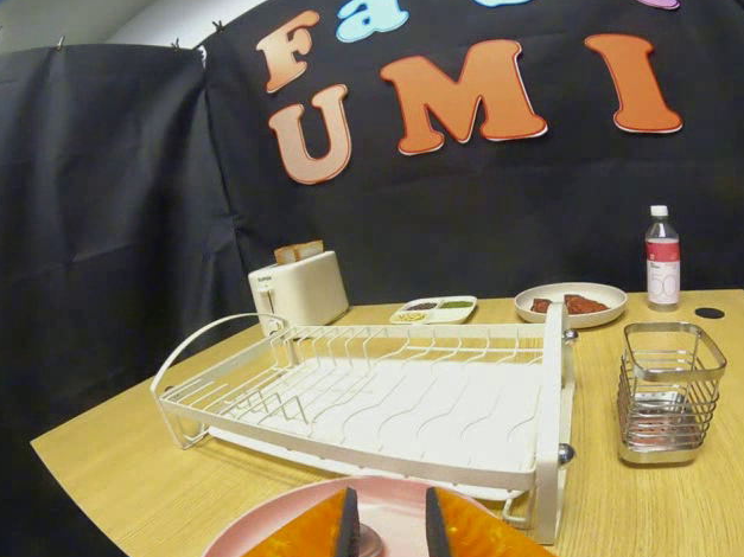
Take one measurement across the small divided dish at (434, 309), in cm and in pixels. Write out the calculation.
Actual size ≈ 15.8 cm
Opposite edges: (394, 312), (476, 309)
Size in pixels = √((476 − 394)² + (312 − 309)²) = 82 px
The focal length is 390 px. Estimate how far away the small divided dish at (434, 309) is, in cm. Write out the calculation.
Distance = focal length × actual size ÷ size in pixels = 390 × 15.8 ÷ 82 = 75.1 cm
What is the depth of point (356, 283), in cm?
104.1
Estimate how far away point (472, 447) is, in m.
0.311
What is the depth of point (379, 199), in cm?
90.6
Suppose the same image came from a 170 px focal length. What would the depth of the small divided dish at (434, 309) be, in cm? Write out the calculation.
Distance = focal length × actual size ÷ size in pixels = 170 × 15.8 ÷ 82 = 32.8 cm
